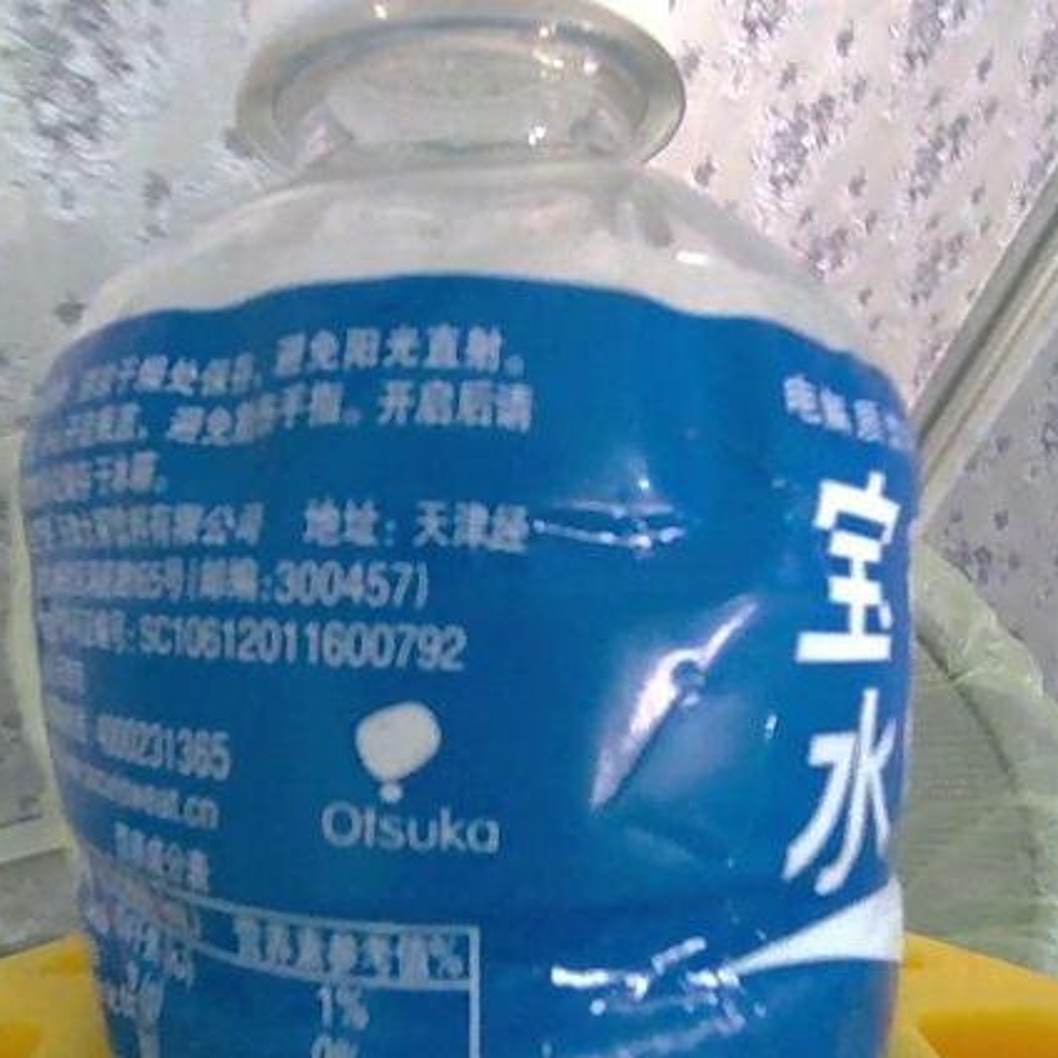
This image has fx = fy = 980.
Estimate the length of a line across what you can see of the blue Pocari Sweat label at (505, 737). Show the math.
Physical size ≈ 5.9 cm
Endpoints: (53, 737), (907, 737)
Apparent size = 907 − 53 = 854 px
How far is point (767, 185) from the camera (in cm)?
49.1
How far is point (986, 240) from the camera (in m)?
0.620
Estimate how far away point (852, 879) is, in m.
0.064
